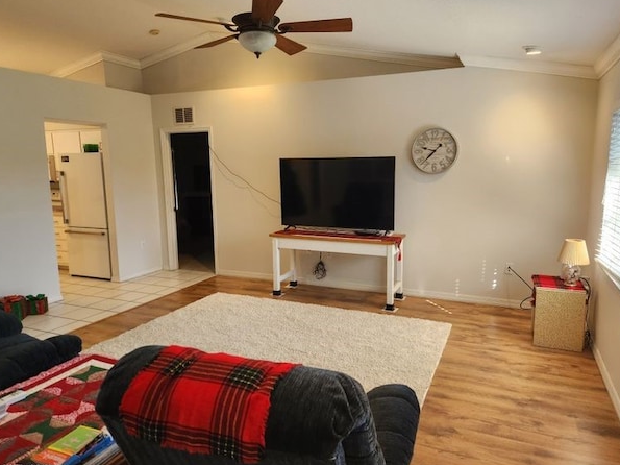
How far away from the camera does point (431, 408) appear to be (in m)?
2.65

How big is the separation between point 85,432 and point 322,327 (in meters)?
2.49

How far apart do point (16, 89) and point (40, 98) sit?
0.82 ft

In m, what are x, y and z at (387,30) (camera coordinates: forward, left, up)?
(3.96, -0.72, 1.87)

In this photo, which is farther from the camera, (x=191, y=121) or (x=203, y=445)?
(x=191, y=121)

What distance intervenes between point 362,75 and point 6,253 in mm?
4322

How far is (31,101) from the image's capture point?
4.52 m

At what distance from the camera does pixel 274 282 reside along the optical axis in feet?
16.3

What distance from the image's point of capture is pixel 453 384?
2947 mm

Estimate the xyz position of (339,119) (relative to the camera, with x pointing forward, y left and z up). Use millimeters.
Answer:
(4989, -342, 1318)

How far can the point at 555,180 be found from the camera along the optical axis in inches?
164

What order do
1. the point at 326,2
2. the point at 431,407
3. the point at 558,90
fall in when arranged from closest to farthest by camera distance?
1. the point at 431,407
2. the point at 326,2
3. the point at 558,90

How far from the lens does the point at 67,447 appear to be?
1575 millimetres

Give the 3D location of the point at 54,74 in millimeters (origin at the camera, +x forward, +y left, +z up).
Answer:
(6239, 3669, 2269)

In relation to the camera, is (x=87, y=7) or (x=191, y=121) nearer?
(x=87, y=7)

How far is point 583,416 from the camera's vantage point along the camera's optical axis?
100 inches

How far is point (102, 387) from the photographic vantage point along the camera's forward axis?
1037 millimetres

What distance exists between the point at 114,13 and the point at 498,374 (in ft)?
16.7

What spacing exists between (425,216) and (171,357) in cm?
403

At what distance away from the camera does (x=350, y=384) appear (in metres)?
0.92

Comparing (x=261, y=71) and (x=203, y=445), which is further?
(x=261, y=71)

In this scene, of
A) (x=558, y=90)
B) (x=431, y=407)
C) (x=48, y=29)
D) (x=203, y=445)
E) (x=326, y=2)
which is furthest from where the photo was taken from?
(x=48, y=29)

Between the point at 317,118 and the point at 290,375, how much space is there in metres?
4.49
